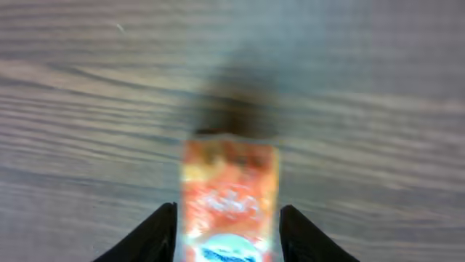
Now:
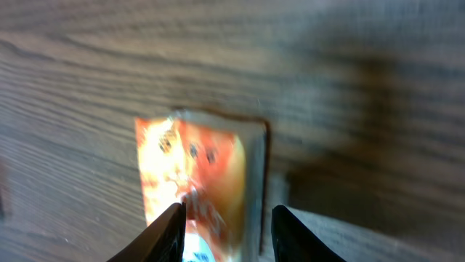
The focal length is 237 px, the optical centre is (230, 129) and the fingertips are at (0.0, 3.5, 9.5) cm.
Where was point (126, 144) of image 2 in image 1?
[143, 165]
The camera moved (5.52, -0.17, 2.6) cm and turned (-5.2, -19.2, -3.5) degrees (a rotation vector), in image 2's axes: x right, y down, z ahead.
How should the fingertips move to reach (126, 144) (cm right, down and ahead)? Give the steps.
In image 1: (143, 165)
Lens distortion: small
With the camera's turn undone = (143, 165) rotated by (5.2, 19.2, 3.5) degrees = (225, 139)
Disparity in x = 225 - 126 = 99 px
Pixels from centre = 225 - 230 = -5 px
Depth = (focal length * move right - pixels from centre * move ahead) / disparity = (237 * 5.52 - (-5) * 2.6) / 99 = (1308.24 - (-13)) / 99 = 1321.24 / 99 = 13.3 cm
Right of the camera = (x - centre x) * depth / focal length = (126 - 230) * 13.3 / 237 = -5.8 cm
Down from the camera = (y - centre y) * depth / focal length = (144 - 129) * 13.3 / 237 = 0.8 cm
From the fingertips = (right, down, depth) - fingertips = (-5.8, 0.8, 13.3) - (0.0, 3.5, 9.5) = (-5.8, -2.7, 3.8) cm
Would closing now pinch that exact spot? no
